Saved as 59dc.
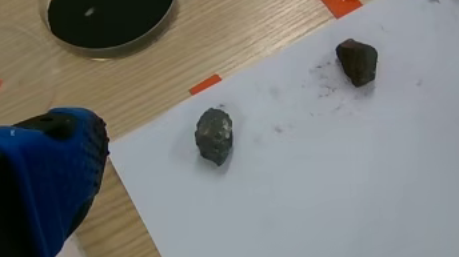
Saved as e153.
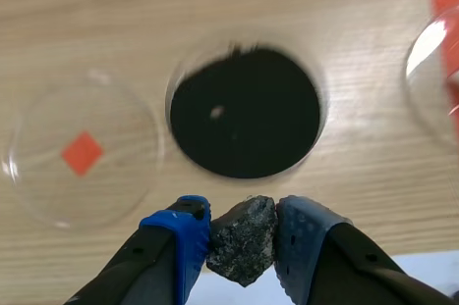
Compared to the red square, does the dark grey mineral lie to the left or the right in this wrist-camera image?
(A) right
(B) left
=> A
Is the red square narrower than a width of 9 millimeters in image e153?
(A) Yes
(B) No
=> B
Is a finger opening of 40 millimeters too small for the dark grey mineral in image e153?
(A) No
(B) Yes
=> A
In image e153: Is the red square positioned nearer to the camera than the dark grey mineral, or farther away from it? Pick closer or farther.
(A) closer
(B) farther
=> B
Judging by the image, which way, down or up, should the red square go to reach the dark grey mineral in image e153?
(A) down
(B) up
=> A
